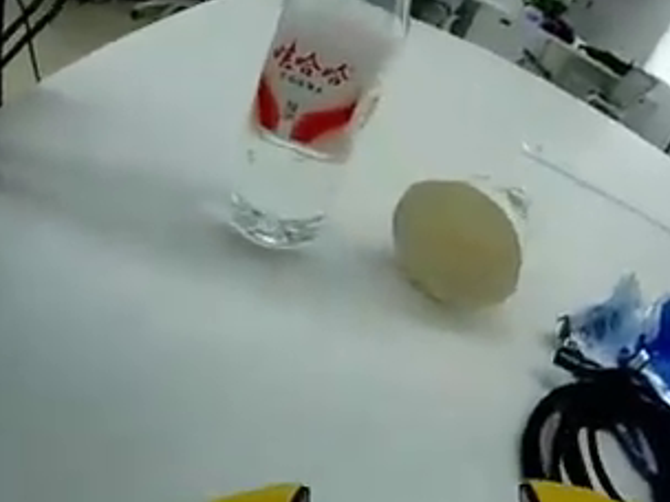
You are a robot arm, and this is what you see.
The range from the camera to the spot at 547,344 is 25.4 centimeters.
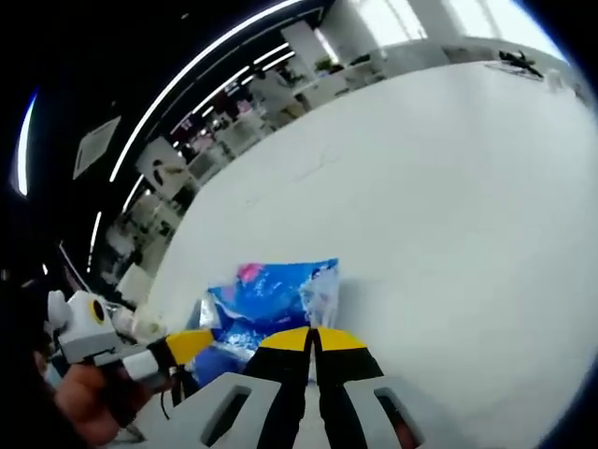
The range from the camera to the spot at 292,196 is 35.9 centimeters.
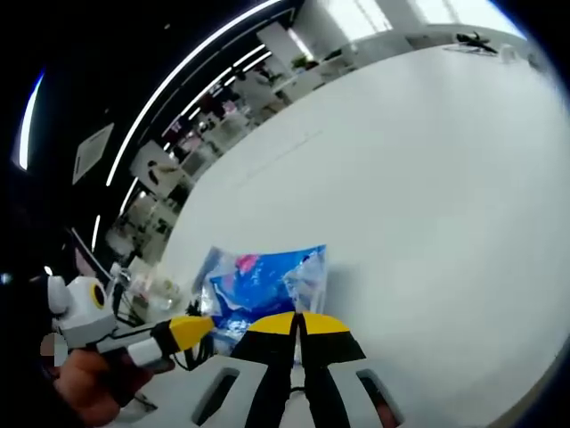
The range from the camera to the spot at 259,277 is 15.7 centimeters.
